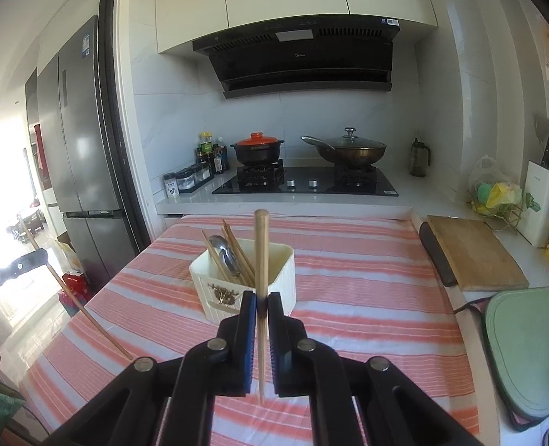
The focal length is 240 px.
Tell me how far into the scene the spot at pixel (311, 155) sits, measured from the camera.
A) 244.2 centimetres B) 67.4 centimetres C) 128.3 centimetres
C
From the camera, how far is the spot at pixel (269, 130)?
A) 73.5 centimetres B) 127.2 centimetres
B
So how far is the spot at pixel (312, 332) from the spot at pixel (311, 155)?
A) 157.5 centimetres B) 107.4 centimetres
B
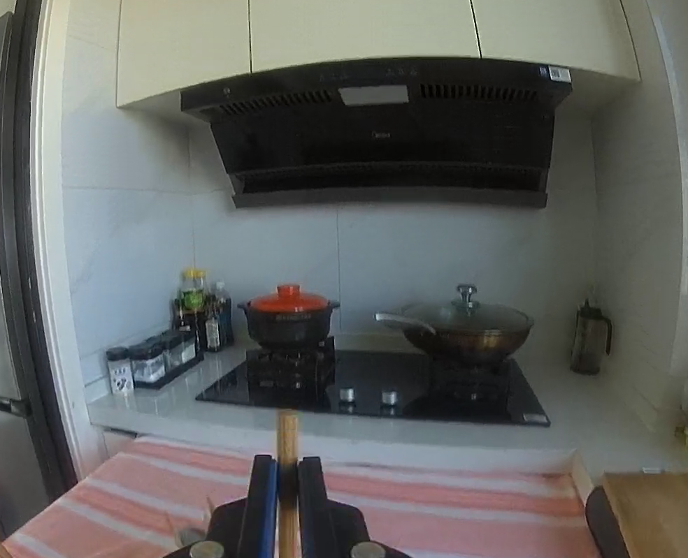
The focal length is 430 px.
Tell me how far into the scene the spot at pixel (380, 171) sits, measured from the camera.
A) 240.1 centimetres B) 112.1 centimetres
B
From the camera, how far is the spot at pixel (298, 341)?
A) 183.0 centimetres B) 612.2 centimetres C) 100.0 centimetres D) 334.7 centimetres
C
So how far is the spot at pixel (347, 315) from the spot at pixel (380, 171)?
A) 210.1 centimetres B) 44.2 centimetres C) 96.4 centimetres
B
